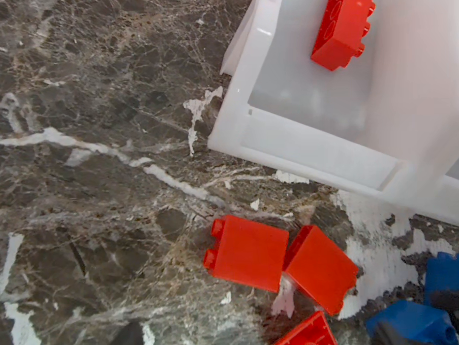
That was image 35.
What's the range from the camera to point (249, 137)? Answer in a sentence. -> Relative to the camera, point (249, 137) sits at a depth of 181 millimeters.
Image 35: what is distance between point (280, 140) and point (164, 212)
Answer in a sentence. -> Point (164, 212) lies at a distance from point (280, 140) of about 75 millimeters.
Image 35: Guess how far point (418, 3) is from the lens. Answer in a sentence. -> Point (418, 3) appears at a camera distance of 211 millimeters.
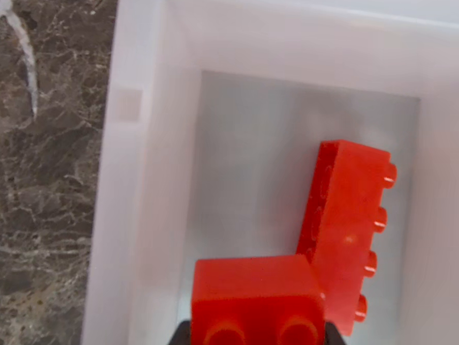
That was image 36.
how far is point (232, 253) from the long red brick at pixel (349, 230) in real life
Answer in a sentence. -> Measured point to point, the long red brick at pixel (349, 230) and point (232, 253) are 55 millimeters apart.
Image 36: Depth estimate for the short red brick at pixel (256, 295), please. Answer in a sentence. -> The estimated depth of the short red brick at pixel (256, 295) from the camera is 82 millimeters.
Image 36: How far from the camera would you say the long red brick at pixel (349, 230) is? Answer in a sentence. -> The depth at the long red brick at pixel (349, 230) is 125 millimeters.
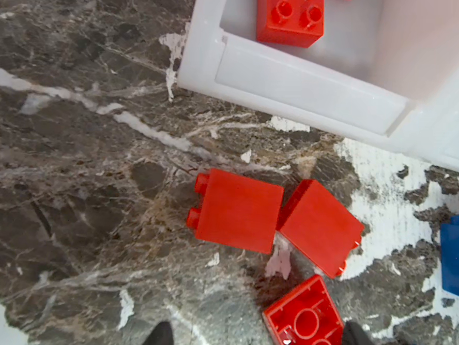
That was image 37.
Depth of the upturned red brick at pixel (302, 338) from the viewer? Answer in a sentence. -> The distance between the lens and the upturned red brick at pixel (302, 338) is 175 millimeters.
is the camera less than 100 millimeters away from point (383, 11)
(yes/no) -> no
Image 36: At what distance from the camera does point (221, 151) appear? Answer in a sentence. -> From the lens, point (221, 151) is about 156 millimeters away.
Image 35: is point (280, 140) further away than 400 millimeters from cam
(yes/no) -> no
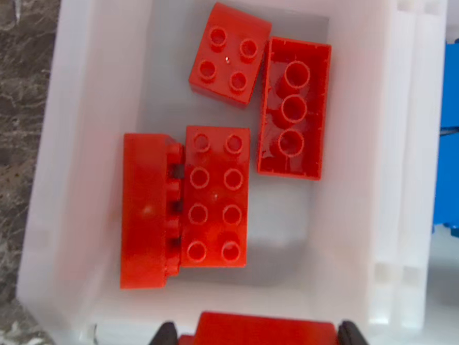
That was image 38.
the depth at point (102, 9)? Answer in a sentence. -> The estimated depth of point (102, 9) from the camera is 120 millimeters.
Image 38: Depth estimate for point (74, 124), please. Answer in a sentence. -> The depth at point (74, 124) is 115 millimeters.
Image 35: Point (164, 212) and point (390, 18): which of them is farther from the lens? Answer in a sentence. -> Of point (164, 212) and point (390, 18), the more remote from the camera is point (390, 18).
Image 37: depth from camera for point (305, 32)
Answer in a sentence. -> The camera is separated from point (305, 32) by 172 millimeters.
